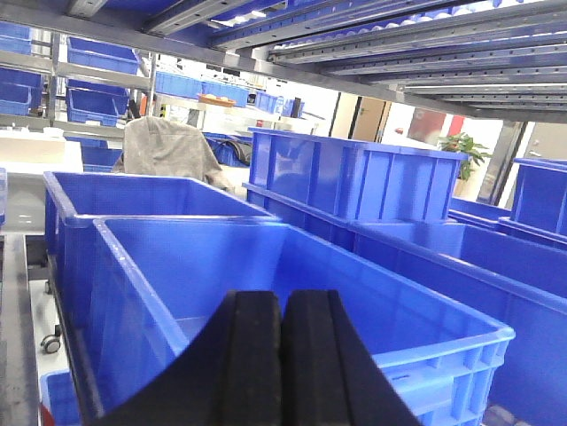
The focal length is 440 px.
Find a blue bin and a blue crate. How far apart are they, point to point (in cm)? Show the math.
Blue bin: pixel (164, 272), depth ≈ 64.4 cm
Blue crate: pixel (353, 179), depth ≈ 83.4 cm
Difference in the image plane ≈ 34.3 cm
Depth difference = 83.4 - 64.4 = 19.0 cm
Distance = √(difference in the image plane² + depth difference²) = √(34.3² + 19.0²) = 39.2 cm
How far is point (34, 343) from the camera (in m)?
0.513
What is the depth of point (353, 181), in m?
0.835
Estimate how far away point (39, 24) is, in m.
0.863
